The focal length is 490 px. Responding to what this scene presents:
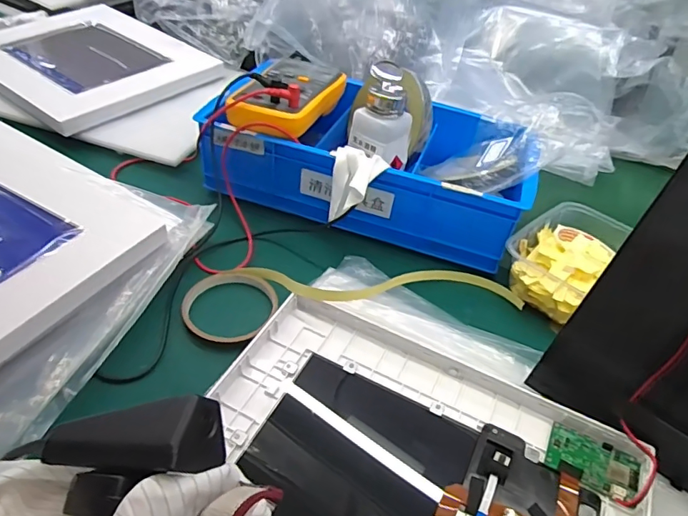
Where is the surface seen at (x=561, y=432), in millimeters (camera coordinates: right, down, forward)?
(166, 134, 368)

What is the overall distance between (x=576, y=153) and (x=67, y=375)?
684mm

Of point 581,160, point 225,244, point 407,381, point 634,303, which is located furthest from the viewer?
point 581,160

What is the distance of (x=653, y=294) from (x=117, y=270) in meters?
0.410

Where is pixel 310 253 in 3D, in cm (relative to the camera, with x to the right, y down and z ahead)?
(-3.4, -0.3, 49.5)

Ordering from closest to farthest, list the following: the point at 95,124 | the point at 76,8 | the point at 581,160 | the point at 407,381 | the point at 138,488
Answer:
the point at 138,488, the point at 407,381, the point at 95,124, the point at 581,160, the point at 76,8

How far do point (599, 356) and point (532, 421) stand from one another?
0.070 meters

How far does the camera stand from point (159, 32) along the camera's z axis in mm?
776

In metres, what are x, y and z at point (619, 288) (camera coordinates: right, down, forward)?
(0.189, 0.022, 0.339)

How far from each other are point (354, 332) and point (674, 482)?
0.262 m

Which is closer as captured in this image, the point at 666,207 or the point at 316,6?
the point at 666,207

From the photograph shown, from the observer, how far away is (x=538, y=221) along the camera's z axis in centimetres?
52.4

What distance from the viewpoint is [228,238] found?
527mm

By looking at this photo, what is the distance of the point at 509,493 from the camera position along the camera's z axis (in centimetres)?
32.9

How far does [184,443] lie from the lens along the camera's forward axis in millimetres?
178

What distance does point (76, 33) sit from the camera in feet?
2.543

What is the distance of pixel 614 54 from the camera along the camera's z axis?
0.687m

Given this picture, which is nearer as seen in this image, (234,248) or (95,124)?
(234,248)

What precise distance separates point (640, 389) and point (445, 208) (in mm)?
245

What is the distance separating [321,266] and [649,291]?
0.276 metres

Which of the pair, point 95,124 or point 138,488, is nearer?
point 138,488

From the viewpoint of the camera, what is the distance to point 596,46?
684 millimetres

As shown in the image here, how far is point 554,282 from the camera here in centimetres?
46.7
